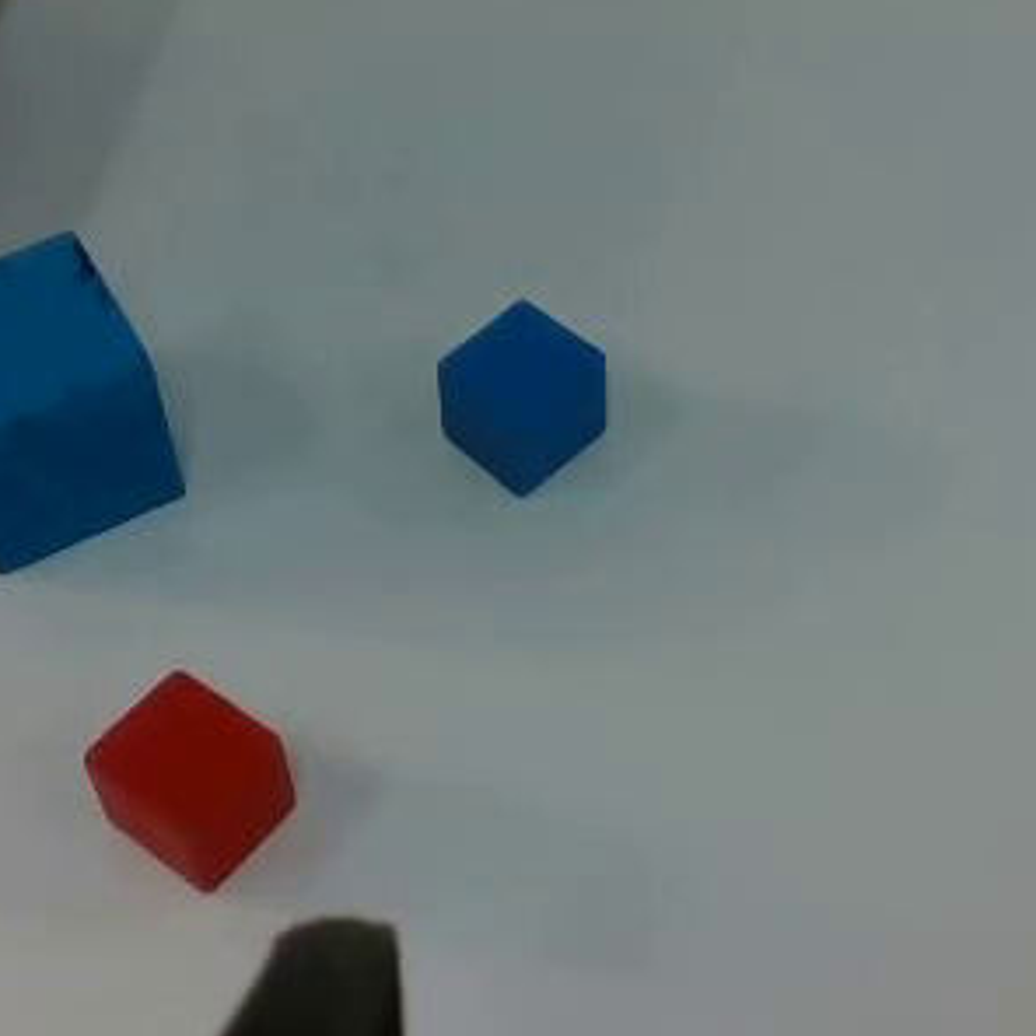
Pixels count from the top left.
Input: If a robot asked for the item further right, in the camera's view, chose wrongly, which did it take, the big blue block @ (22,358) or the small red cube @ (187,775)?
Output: The big blue block.
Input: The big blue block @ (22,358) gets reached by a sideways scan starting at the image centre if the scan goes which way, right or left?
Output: Left.
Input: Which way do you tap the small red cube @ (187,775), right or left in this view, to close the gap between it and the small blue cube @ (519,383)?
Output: Right.
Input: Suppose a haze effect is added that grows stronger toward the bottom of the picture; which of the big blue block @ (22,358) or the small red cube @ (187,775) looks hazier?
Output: The small red cube.
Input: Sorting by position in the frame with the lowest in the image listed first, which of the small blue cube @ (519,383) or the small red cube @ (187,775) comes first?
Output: The small red cube.
